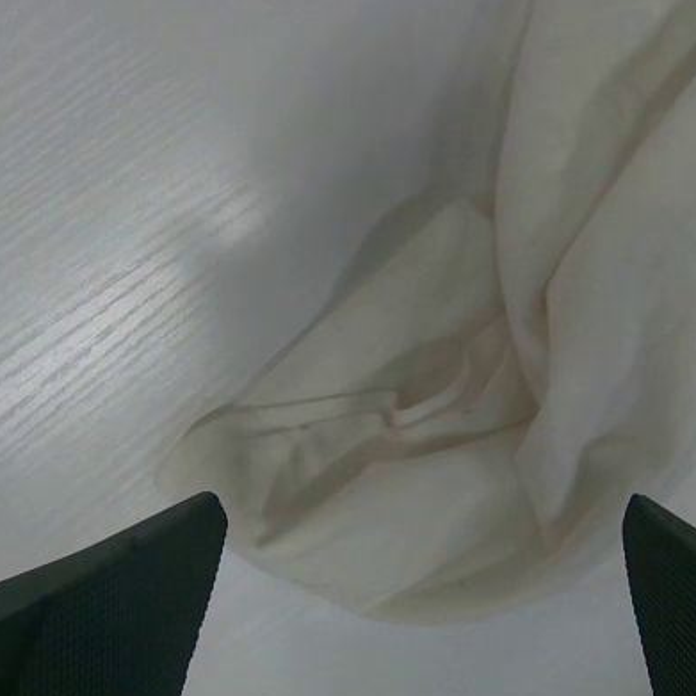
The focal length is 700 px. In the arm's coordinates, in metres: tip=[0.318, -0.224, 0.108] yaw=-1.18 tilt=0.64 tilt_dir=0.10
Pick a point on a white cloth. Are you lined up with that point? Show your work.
White cloth: pixel (479, 413)
Going straight down, the gripper lands at: (372, 402)
Error right in the image: about 0.038 m
Error up in the image: about -0.005 m
Image right, in the arm's axes = (cos(yaw), sin(yaw)) = (cos(-1.18), sin(-1.18)) = (0.381, -0.925)
Image up, in the arm's axes = (-sin(yaw), cos(yaw)) = (0.925, 0.381)
Move = error right * image right + error up * image up = 0.038 * (0.381, -0.925) + (-0.005) * (0.925, 0.381) = (0.010, -0.037) m
Target = tip + move = (0.318, -0.224) + (0.010, -0.037) = (0.328, -0.261) m
Length of the move = sqrt(0.010^2 + (-0.037)^2) = 0.038 m
Lined up (within 0.02 m)? 0.038 >= 0.02, so no
